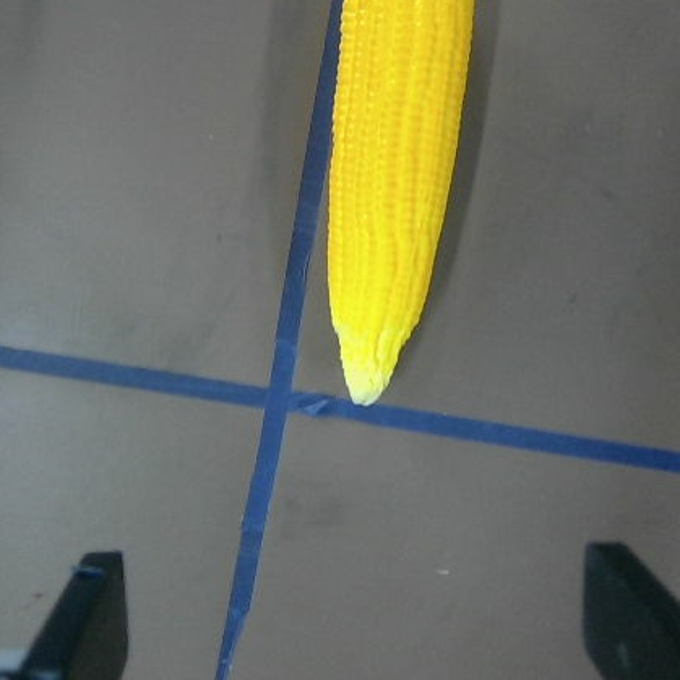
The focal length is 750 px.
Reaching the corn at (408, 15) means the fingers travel 0.029 metres right, 0.147 metres up and 0.132 metres forward.
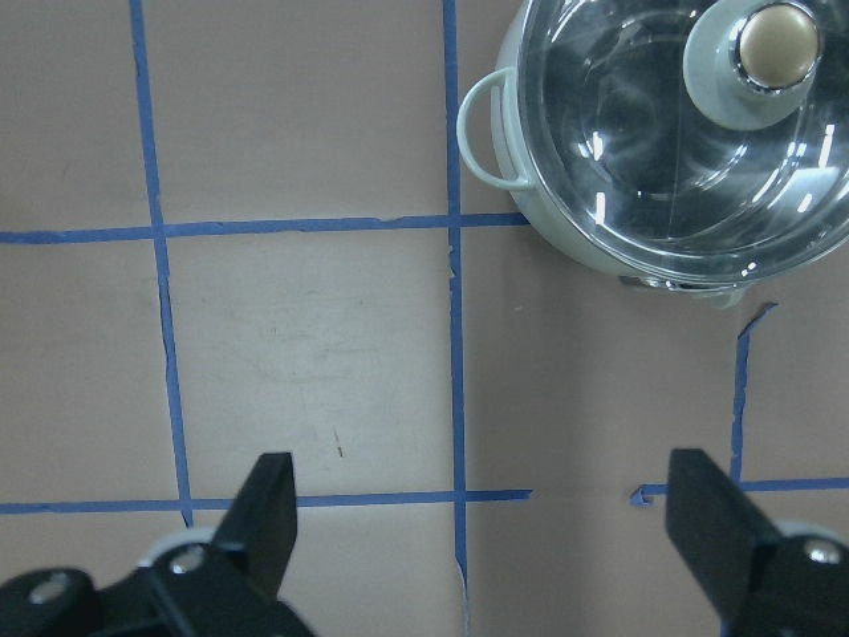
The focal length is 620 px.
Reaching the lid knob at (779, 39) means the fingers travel 0.147 metres right, 0.139 metres up and 0.168 metres forward.
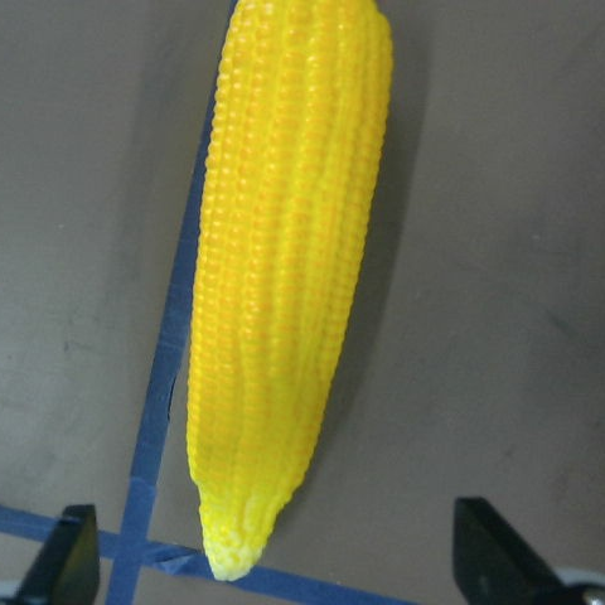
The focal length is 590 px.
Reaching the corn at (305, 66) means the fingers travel 0.009 metres right, 0.121 metres up and 0.008 metres forward.
